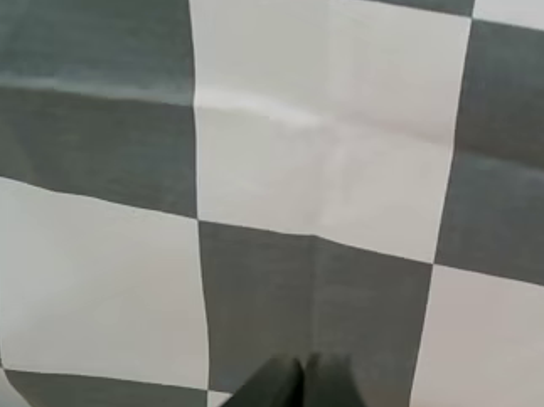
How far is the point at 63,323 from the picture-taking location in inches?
20.65

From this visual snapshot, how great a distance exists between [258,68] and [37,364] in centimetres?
31.9

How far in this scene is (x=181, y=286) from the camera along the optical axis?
1.573 feet

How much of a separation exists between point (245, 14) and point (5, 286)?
0.294 m

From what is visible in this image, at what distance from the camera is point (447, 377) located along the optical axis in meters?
0.442

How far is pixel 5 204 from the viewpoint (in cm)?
49.0

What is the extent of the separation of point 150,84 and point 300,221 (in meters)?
0.122

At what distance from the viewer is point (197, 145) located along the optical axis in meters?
0.416

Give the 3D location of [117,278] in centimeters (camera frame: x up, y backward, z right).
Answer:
(-5.4, -49.2, -10.9)

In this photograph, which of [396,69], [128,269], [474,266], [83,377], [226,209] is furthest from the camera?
[83,377]

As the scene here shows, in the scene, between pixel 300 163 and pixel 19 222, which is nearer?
pixel 300 163

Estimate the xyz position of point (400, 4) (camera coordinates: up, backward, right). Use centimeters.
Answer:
(10.1, -32.4, 6.5)

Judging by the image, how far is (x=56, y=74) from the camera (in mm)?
421

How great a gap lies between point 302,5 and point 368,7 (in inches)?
1.42

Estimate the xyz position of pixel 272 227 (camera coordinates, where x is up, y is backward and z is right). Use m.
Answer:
(-0.016, -0.430, 0.001)

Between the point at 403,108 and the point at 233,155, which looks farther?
the point at 233,155

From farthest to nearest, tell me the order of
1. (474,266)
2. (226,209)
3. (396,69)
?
(226,209)
(474,266)
(396,69)

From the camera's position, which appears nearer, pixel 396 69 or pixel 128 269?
pixel 396 69

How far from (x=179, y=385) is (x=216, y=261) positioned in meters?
0.129

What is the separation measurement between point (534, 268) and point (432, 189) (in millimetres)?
79

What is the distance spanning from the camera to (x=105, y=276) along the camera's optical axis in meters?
0.494

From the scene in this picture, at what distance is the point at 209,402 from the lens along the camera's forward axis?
52.8cm

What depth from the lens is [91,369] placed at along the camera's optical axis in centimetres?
53.9
